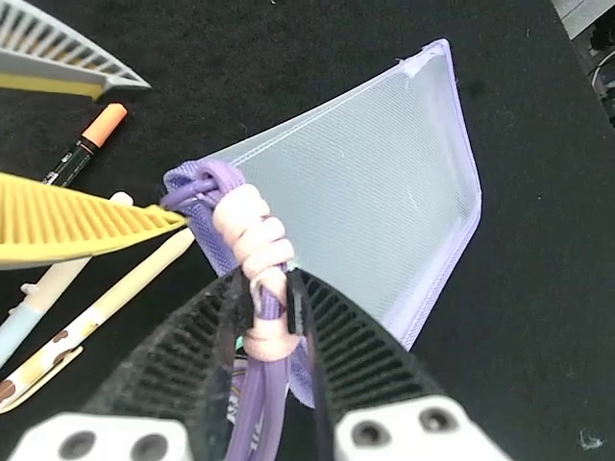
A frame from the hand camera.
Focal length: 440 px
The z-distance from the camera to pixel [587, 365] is 34.7cm.
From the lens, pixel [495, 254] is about 32.6cm away.
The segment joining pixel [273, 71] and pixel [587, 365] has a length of 33.1cm.
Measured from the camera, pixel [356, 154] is 28.2cm away.
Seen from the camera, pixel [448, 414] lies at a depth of 7.8cm.
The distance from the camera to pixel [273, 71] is 28.0cm.
